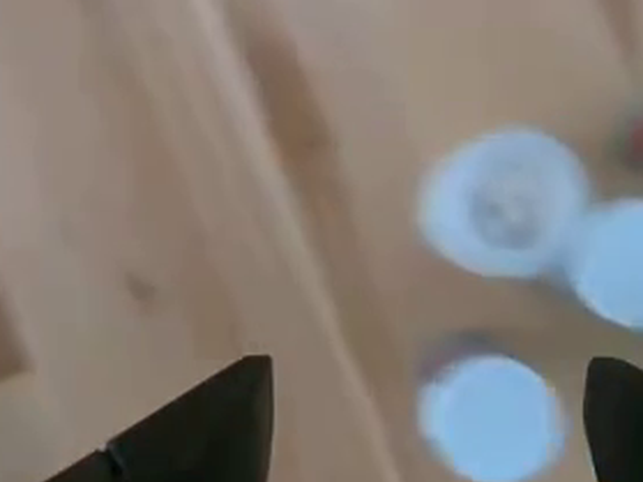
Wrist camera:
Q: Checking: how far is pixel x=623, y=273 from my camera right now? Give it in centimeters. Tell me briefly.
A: In camera coordinates, pixel x=623, y=273 has a depth of 16.7cm.
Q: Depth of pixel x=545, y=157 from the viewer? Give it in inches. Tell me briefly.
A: Pixel x=545, y=157 appears at a camera distance of 6.9in.
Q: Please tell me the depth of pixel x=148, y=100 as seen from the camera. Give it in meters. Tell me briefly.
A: Pixel x=148, y=100 appears at a camera distance of 0.226m.
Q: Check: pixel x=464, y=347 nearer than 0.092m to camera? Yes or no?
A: no
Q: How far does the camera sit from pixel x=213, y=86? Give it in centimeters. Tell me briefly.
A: Relative to the camera, pixel x=213, y=86 sits at a depth of 22.5cm.
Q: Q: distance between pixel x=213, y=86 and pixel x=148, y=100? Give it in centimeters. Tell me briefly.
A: Straight-line distance, pixel x=213, y=86 to pixel x=148, y=100: 1.9cm.
